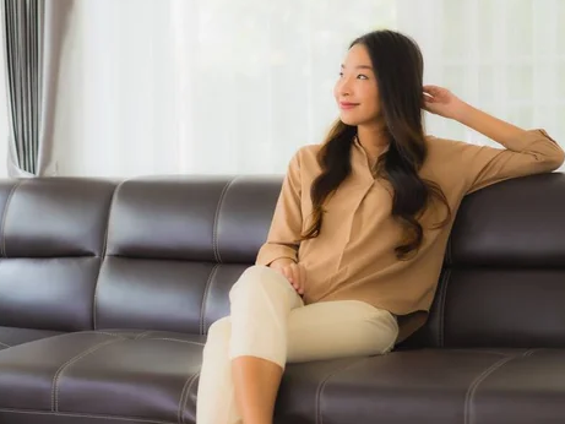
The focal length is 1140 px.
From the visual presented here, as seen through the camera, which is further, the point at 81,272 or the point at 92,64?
the point at 92,64

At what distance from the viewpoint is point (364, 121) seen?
2.93m

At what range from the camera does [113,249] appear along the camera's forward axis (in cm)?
341

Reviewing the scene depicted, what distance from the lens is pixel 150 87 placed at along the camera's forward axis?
13.0ft

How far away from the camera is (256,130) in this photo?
380 centimetres

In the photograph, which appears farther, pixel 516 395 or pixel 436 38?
pixel 436 38

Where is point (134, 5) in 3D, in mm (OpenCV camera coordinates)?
(-515, -717, 3956)

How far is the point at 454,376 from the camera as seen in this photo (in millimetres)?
2362

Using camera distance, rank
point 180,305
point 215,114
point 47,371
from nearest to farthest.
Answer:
point 47,371 < point 180,305 < point 215,114

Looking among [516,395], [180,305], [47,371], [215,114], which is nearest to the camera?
[516,395]

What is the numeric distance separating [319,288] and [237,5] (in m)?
1.34

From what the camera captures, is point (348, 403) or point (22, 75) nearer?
point (348, 403)

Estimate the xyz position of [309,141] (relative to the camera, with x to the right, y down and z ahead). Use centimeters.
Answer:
(9, -23, 373)

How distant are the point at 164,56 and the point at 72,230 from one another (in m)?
0.79

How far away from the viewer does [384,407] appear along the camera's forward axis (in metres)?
2.32

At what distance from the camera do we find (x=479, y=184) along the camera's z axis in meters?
2.90

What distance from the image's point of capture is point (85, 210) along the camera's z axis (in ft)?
11.4

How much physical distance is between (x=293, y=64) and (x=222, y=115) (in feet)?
1.03

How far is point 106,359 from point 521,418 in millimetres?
1030

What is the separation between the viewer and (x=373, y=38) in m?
2.92

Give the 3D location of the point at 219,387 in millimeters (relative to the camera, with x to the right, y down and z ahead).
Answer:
(-131, 368, 2389)

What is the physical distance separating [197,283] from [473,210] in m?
0.82

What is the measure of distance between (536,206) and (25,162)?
6.43 feet
